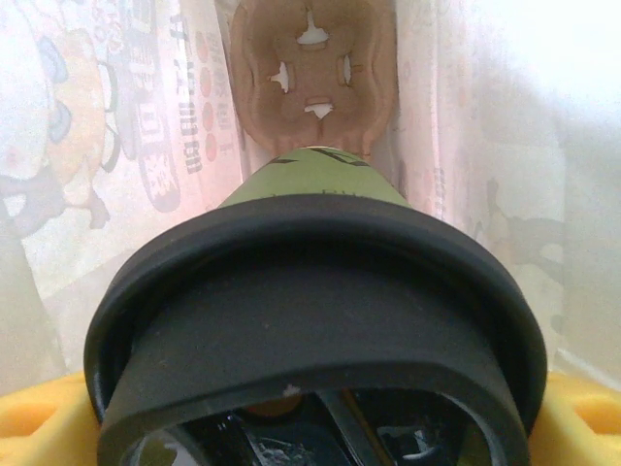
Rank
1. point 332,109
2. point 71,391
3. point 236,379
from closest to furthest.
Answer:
point 236,379
point 71,391
point 332,109

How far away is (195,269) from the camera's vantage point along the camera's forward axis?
0.063 meters

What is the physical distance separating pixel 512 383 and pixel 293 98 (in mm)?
227

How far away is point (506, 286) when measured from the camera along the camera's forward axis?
61mm

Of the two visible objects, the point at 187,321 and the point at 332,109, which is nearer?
the point at 187,321

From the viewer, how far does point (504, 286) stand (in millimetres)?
61

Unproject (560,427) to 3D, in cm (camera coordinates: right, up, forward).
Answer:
(4.9, -3.7, 7.4)

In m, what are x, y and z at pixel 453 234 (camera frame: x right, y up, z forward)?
(0.023, 0.000, 0.062)

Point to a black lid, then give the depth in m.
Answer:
(310, 291), 0.056 m

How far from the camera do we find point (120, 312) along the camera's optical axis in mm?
63

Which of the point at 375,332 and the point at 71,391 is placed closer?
the point at 375,332

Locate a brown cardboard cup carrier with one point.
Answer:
(310,68)

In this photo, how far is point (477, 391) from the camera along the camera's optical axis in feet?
0.173

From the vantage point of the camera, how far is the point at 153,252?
60 millimetres

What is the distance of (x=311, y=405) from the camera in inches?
2.67

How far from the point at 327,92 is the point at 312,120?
0.021 m

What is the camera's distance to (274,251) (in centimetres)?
6.2

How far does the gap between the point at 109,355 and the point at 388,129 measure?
226mm
